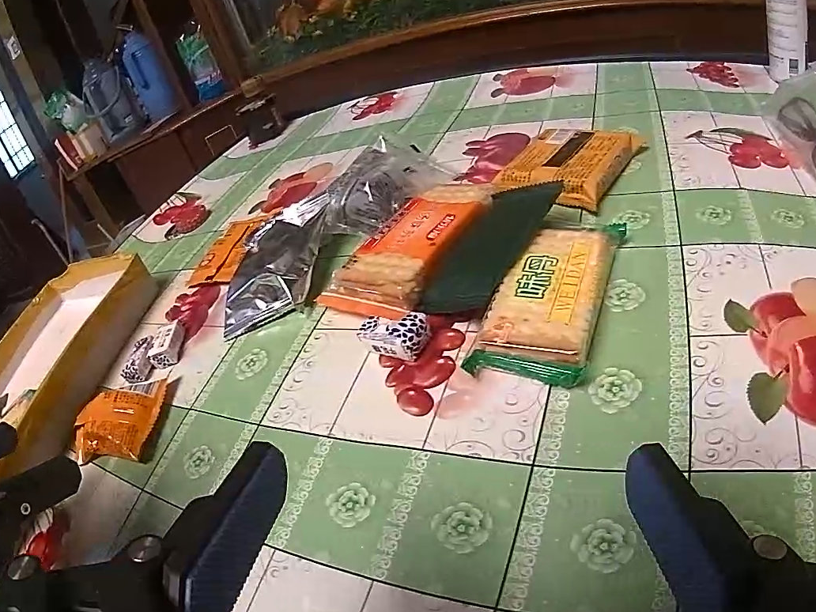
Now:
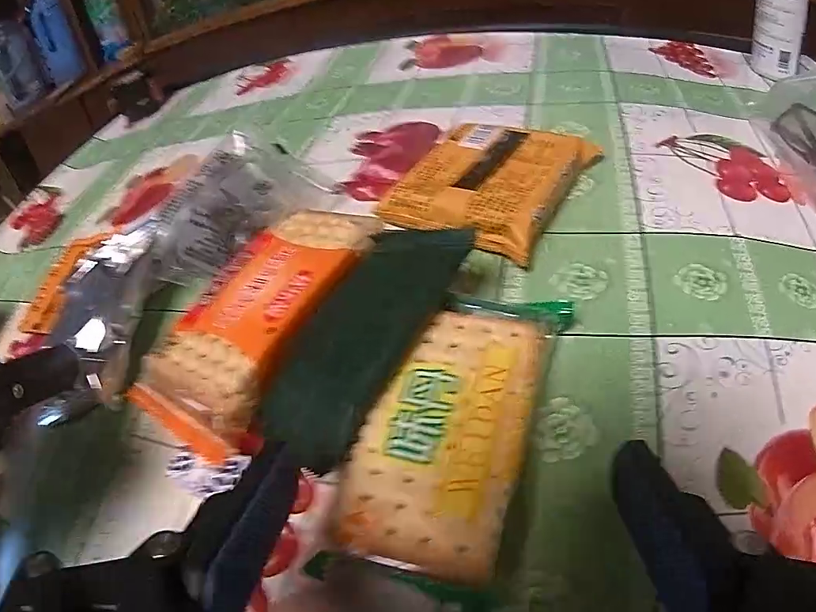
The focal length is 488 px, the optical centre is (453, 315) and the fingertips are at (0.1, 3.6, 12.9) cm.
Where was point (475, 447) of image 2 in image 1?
[569, 289]
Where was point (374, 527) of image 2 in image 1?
[510, 330]
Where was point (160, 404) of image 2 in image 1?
[346, 299]
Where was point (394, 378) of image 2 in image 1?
[516, 261]
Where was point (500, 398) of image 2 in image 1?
[583, 267]
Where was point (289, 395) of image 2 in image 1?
[448, 278]
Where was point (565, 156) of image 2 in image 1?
[619, 144]
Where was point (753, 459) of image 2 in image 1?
[750, 306]
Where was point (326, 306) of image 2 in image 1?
[466, 231]
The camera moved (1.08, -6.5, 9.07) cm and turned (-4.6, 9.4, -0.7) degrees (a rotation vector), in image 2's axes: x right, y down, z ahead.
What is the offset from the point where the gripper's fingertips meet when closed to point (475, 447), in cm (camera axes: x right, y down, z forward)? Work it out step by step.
In image 1: (569, 289)
Lens distortion: small
Without the rotation = (569, 289) rotated by (4.6, -9.4, 0.7) degrees = (488, 251)
Shift in y = 251 - 447 = -196 px
Pixels from centre = 251 - 315 = -64 px
Depth = (focal length * move down - pixels from centre * move ahead) / shift = (488 * (-6.5) - (-64) * 9.07) / (-196) = (-3172 - (-580.48)) / (-196) = -2591.52 / (-196) = 13.2 cm
Right of the camera = (x - centre x) * depth / focal length = (475 - 453) * 13.2 / 488 = 0.6 cm
Down from the camera = (y - centre y) * depth / focal length = (447 - 315) * 13.2 / 488 = 3.6 cm
From the fingertips = (right, down, depth) - fingertips = (0.6, 3.6, 13.2) - (0.1, 3.6, 12.9) = (0.5, 0.0, 0.3) cm
Would closing now pinch that exact spot? yes
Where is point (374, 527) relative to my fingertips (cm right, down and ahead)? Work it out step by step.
In image 1: (510, 330)
Lens distortion: significant, but it mostly cancels in the depth
Without the rotation = (510, 330) rotated by (4.6, -9.4, 0.7) degrees = (430, 291)
Shift in y = 291 - 527 = -236 px
Pixels from centre = 291 - 315 = -24 px
Depth = (focal length * move down - pixels from centre * move ahead) / shift = (488 * (-6.5) - (-24) * 9.07) / (-236) = (-3172 - (-217.68)) / (-236) = -2954.32 / (-236) = 12.5 cm
Right of the camera: about -2.2 cm
Down from the camera: about 5.9 cm
From the fingertips = (right, down, depth) - fingertips = (-2.2, 5.9, 12.5) - (0.1, 3.6, 12.9) = (-2.3, 2.3, -0.4) cm
Would closing now pinch that exact spot? no
